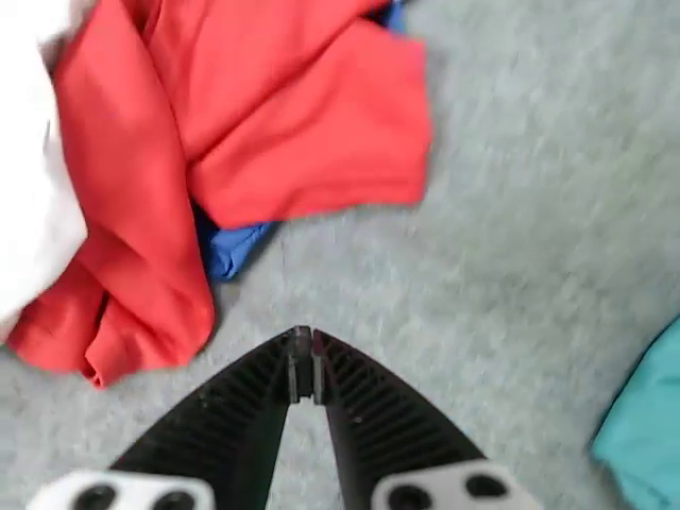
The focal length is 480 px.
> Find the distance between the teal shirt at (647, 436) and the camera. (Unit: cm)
Its depth is about 25.5 cm.
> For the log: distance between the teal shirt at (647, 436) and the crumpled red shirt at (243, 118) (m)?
roughly 0.260 m
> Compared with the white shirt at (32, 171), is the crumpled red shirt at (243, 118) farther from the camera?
Yes
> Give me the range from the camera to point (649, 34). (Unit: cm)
Close to 23.0 cm.
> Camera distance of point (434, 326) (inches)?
Estimated at 9.8 in.
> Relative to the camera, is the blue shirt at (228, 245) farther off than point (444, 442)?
Yes
